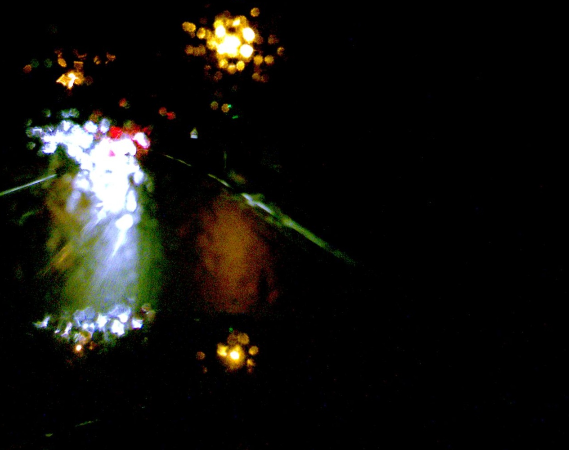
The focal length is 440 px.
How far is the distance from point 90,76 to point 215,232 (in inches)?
807

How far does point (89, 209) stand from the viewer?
9.51 meters

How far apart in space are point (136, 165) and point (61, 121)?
5636 millimetres

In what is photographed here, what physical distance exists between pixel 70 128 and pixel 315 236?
2134 centimetres

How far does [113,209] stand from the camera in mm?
9476

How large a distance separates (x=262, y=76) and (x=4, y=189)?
25671 mm

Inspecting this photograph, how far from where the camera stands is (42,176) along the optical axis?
57.2 ft

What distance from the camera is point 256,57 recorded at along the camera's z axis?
115 ft

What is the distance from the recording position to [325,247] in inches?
270

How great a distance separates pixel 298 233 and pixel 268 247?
1.17 meters

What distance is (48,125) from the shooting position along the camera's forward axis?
2285 cm

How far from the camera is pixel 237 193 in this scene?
13353 mm

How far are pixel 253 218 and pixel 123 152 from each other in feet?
67.2

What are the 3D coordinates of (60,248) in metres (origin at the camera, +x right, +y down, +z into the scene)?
(-3.28, 0.41, 6.12)

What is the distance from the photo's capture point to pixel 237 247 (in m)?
6.46

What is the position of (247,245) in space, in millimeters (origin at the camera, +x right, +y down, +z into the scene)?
(-538, 304, 6660)

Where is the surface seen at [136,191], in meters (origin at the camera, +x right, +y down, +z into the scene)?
(-4.55, -0.93, 13.23)

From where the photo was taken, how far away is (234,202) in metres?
11.4
